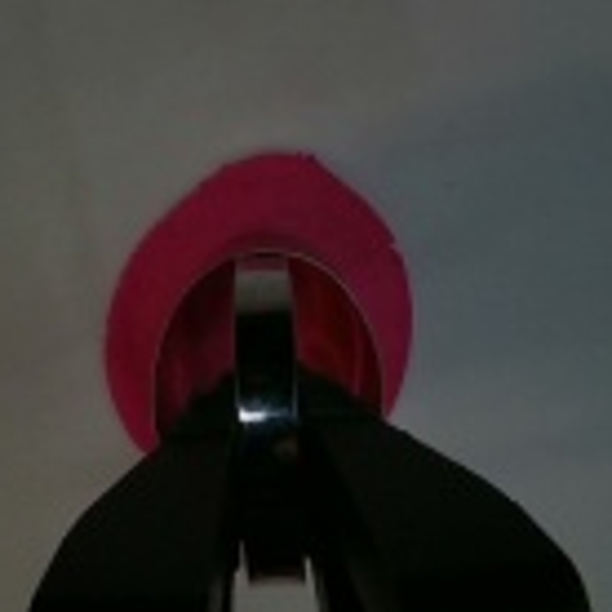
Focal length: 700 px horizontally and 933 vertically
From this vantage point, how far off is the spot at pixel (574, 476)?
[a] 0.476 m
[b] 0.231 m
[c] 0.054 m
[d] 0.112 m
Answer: b
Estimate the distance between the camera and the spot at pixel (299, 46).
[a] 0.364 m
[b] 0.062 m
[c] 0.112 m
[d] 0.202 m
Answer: d
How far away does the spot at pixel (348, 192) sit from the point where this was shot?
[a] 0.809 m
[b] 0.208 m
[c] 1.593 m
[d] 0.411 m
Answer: b
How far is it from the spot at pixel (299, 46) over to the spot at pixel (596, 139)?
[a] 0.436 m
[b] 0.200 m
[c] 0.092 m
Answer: c
